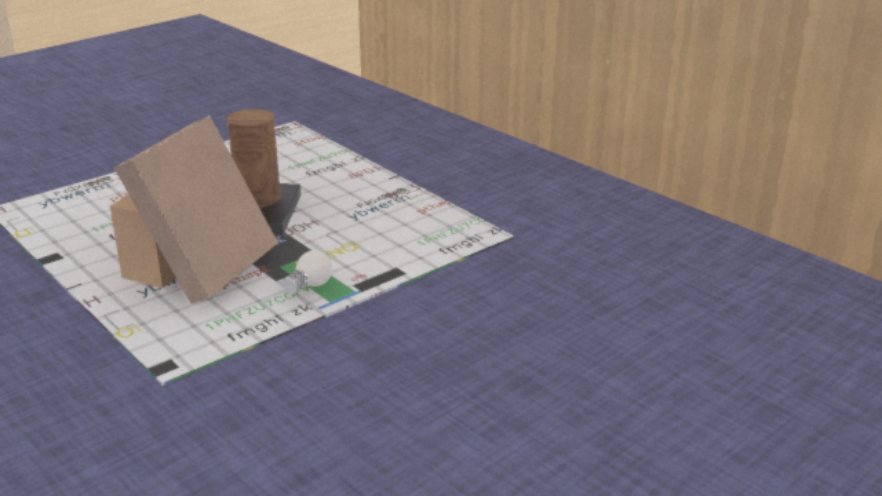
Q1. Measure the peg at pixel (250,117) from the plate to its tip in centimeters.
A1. 6 cm

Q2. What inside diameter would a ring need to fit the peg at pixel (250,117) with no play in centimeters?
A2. 3 cm

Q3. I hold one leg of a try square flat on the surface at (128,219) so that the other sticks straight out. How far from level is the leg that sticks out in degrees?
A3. 0 degrees

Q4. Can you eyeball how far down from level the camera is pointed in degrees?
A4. 29 degrees

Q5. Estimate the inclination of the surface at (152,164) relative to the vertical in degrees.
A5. 28 degrees

